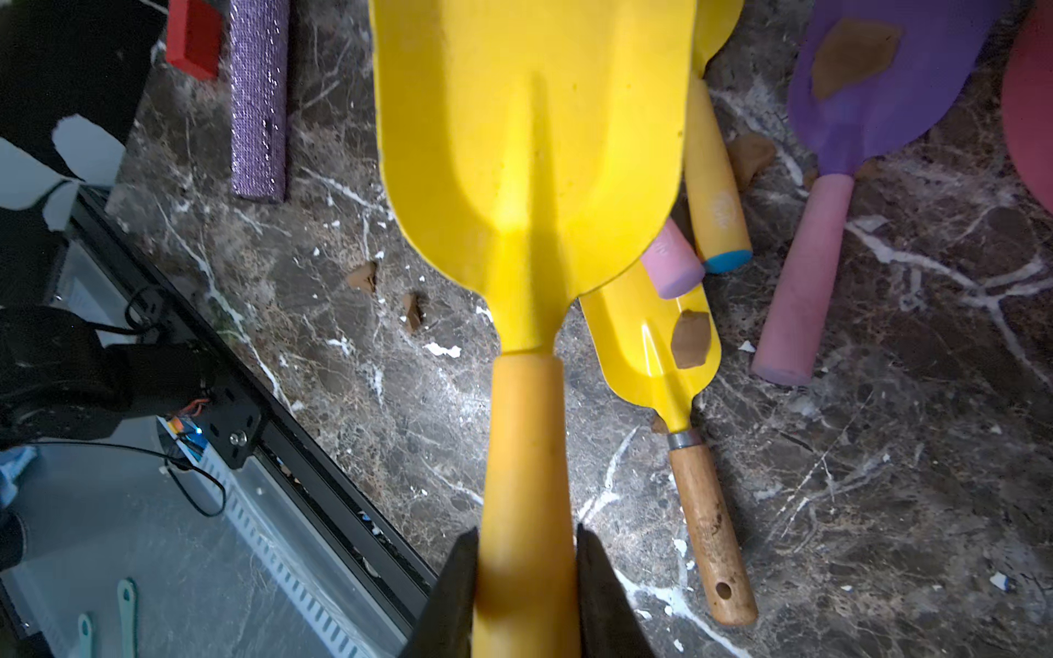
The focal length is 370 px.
1. Which side of the image would the yellow hand trowel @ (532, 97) move toward on its way to the wooden handle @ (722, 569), the left or the right?
Options: left | right
right
2. Which way, up or down in the image, would the wooden handle have to slide to end up at the yellow hand trowel?
Options: up | down
up
3. Is the wooden handle narrow enough for a 1 centimeter grip?
Options: No | Yes
No
4. Which way, closer to the camera or farther from it, must the wooden handle be carried to arrive at the yellow hand trowel?
Options: closer | farther
closer
